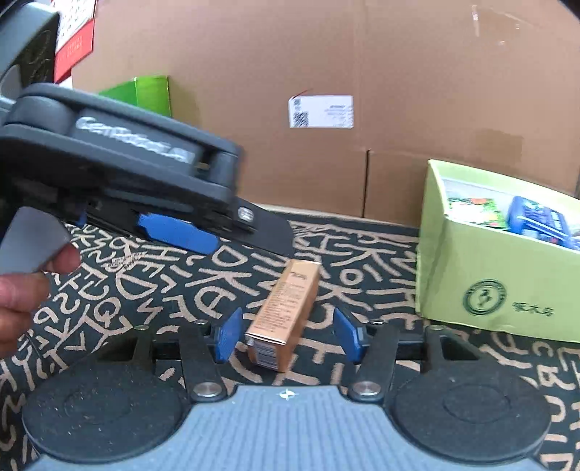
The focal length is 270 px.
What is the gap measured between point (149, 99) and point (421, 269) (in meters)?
0.41

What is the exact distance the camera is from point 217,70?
31.0 centimetres

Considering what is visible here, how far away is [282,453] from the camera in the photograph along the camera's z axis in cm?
3.8

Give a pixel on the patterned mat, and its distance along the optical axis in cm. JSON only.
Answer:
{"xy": [363, 265], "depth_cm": 25.4}

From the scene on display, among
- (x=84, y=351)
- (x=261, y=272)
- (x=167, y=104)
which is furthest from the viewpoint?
(x=167, y=104)

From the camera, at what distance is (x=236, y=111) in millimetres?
335

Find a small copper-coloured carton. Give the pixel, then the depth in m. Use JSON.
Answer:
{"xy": [285, 315], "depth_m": 0.158}

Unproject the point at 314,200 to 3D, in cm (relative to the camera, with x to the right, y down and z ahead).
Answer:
(3.6, -6.2, 36.7)

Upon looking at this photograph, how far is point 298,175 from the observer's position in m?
0.36

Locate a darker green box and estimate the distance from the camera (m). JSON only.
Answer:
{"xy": [152, 94], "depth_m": 0.318}

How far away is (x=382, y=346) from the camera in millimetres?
78

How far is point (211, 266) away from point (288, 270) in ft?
0.33

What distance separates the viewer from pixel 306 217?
0.35 m

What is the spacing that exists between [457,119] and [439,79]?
2.04 inches

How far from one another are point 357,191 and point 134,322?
296 mm

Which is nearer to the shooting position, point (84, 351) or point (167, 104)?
point (84, 351)

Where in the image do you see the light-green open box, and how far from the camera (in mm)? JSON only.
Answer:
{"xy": [471, 275], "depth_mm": 152}

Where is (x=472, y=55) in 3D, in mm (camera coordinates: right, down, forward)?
(211, -218, 194)

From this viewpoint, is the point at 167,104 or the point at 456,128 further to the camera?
the point at 167,104

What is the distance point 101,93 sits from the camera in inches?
11.76

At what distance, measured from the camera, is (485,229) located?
0.13 m
